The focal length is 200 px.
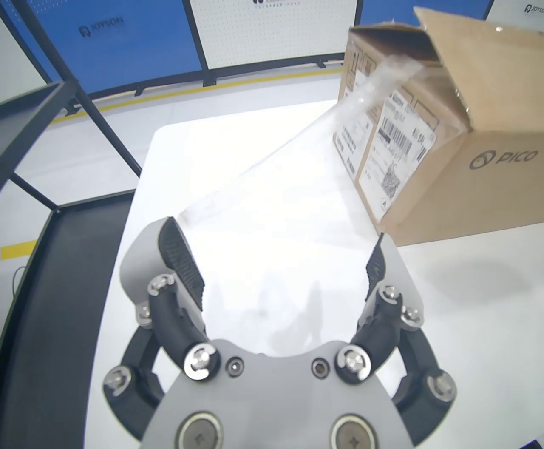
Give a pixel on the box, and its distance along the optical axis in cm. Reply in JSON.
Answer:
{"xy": [430, 126], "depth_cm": 15.6}

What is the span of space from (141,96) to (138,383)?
2594 millimetres

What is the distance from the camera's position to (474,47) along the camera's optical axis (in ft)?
0.448

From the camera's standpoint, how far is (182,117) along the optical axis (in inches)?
63.28

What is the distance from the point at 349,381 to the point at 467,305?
0.243 meters

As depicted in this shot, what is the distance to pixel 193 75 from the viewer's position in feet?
6.068

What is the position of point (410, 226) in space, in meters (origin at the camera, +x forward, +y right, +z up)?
(0.215, 0.143, -0.002)

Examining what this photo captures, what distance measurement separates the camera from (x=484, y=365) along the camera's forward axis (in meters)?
0.172

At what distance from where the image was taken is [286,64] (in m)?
1.947

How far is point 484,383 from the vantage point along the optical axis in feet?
0.537

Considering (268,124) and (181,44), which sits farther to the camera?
(181,44)

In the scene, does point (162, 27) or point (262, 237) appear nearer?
point (262, 237)

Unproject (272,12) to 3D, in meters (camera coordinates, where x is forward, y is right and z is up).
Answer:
(1.587, -0.048, 1.774)

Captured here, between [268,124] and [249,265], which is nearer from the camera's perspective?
[249,265]

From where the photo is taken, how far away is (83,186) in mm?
1241

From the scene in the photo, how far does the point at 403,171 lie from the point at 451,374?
197 mm

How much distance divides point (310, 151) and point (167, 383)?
365 mm

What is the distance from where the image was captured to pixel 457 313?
20.1cm
